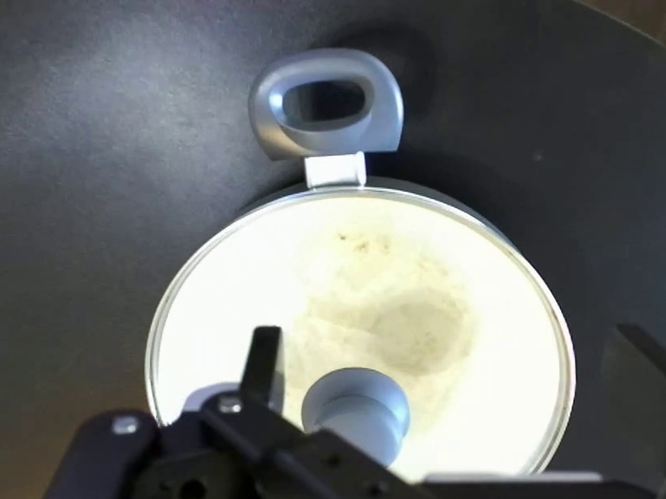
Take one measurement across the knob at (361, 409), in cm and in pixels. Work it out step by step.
True size: about 6.1 cm
Endpoints: (311, 387), (408, 430)
Apparent size = sqrt((408 - 311)^2 + (430 - 387)^2) = 106 px
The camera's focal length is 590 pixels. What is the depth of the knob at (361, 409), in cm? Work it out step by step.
Distance = focal length * true size / apparent size = 590 * 6.1 / 106 = 34.0 cm
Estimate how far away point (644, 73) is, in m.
0.366
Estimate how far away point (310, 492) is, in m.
0.085
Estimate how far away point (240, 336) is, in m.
0.453
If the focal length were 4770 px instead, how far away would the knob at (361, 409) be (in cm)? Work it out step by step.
Distance = focal length * true size / apparent size = 4770 * 6.1 / 106 = 274.5 cm
